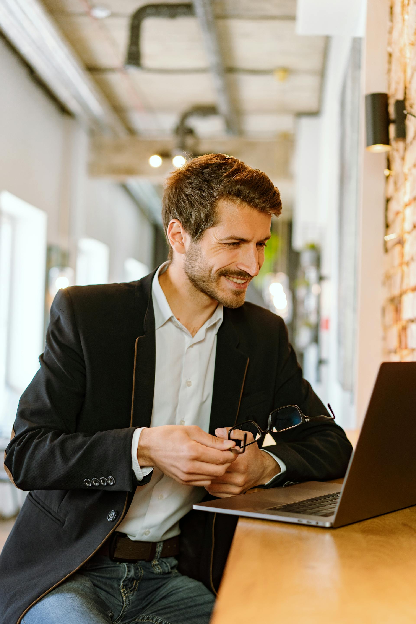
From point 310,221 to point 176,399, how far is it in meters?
5.63

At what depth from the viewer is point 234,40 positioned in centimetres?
580

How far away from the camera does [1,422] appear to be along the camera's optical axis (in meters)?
5.79

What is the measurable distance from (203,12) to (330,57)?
4.68 feet

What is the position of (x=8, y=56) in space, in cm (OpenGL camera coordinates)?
(-186, 239, -556)

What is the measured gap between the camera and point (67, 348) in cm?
144

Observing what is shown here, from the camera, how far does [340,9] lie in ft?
10.8

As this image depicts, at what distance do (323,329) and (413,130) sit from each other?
4.44 meters

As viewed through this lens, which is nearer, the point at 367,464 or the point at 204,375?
the point at 367,464

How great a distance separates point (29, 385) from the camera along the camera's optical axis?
137 cm

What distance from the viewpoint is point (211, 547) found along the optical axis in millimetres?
1403

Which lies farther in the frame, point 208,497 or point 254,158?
point 254,158

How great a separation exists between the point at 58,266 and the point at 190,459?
6233mm

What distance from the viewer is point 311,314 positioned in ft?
28.6

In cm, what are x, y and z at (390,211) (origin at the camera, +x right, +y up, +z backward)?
(79, 43, -258)

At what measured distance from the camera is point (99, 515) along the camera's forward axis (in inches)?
51.4

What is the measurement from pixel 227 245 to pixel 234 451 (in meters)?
0.59

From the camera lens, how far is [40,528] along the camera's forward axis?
4.41 ft

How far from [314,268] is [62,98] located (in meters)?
3.78

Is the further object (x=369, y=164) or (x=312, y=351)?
(x=312, y=351)

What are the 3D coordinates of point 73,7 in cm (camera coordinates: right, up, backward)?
(-119, 268, -525)

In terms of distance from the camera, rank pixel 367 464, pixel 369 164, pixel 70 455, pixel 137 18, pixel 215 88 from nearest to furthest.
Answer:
1. pixel 367 464
2. pixel 70 455
3. pixel 369 164
4. pixel 137 18
5. pixel 215 88

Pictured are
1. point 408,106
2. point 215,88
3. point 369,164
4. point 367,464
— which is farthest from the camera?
point 215,88
